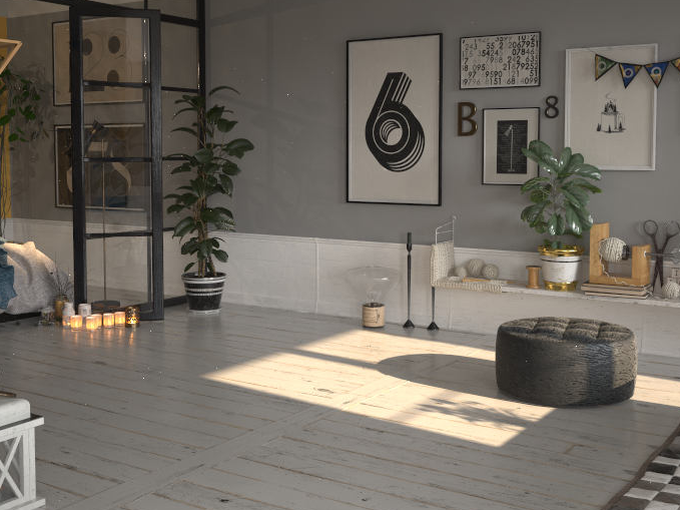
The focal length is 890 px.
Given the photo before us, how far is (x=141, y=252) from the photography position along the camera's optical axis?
262 inches

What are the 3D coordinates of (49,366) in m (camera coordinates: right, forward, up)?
(-1.73, 5.35, -0.66)

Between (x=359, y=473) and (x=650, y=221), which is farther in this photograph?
(x=650, y=221)

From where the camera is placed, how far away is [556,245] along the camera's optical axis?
5645 millimetres

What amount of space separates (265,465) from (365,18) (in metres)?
3.97

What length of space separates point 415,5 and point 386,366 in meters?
2.69

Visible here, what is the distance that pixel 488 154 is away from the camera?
20.1ft

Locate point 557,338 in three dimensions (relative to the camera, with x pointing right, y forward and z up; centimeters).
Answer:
(110, 448, -42)

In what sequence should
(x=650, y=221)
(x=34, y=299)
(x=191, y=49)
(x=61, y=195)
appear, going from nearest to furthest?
(x=650, y=221)
(x=34, y=299)
(x=191, y=49)
(x=61, y=195)

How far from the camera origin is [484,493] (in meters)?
3.35

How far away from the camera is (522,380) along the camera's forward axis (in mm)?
4508

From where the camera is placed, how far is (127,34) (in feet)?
21.1

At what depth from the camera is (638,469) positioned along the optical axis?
142 inches

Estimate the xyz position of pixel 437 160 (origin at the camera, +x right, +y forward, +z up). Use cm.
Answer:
(70, 634, 68)

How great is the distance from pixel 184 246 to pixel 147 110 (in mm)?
1134

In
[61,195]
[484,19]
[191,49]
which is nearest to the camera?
[484,19]

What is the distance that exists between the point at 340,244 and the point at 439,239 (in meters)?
0.87

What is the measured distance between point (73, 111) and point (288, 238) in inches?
75.7

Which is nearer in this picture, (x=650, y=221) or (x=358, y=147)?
(x=650, y=221)

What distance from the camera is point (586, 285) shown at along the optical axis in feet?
18.2

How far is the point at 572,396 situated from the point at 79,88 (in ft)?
13.5

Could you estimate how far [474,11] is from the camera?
6089mm

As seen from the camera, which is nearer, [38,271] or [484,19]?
[484,19]
